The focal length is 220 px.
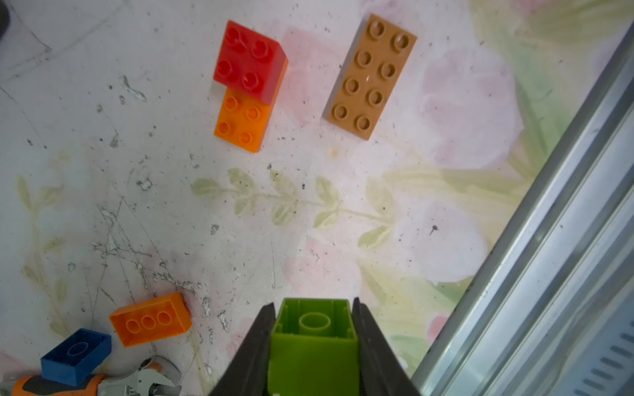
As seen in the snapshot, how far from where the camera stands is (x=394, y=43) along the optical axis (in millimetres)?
133

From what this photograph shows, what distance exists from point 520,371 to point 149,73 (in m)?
0.362

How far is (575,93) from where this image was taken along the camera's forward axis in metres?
0.141

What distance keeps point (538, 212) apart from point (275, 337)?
0.635 ft

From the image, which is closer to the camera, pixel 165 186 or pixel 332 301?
pixel 332 301

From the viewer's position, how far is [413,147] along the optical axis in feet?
0.513

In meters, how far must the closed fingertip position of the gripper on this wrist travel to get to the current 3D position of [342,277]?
0.090

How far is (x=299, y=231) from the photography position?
6.93 inches

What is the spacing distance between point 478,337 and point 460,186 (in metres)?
0.119

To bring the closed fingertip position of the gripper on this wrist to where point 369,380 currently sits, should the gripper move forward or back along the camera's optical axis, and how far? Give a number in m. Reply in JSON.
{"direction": "back", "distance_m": 0.030}

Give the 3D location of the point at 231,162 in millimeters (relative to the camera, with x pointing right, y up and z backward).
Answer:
(-61, 22, -169)

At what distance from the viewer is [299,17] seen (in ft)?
0.481

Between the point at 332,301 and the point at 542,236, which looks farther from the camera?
the point at 542,236

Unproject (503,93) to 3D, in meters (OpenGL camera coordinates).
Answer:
(0.125, 0.060, -0.145)

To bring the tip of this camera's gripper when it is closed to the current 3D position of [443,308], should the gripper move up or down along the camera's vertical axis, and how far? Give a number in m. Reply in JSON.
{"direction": "down", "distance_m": 0.036}

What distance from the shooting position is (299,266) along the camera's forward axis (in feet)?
0.597

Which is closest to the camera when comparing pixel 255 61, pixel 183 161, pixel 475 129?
pixel 255 61

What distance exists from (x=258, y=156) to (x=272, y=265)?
0.275 ft

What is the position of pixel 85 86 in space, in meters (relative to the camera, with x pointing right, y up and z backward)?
(-0.172, 0.075, -0.168)

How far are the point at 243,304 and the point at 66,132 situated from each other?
0.193m

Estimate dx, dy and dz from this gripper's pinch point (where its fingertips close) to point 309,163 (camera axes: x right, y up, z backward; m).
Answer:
(-0.002, 0.071, -0.069)

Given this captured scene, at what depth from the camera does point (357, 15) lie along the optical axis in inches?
5.67

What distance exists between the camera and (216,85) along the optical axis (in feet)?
0.523

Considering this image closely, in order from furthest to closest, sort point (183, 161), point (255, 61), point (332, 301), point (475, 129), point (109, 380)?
point (109, 380) → point (183, 161) → point (475, 129) → point (255, 61) → point (332, 301)

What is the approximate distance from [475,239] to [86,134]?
30.9 centimetres

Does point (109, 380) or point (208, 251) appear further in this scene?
point (109, 380)

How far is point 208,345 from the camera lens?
0.205 meters
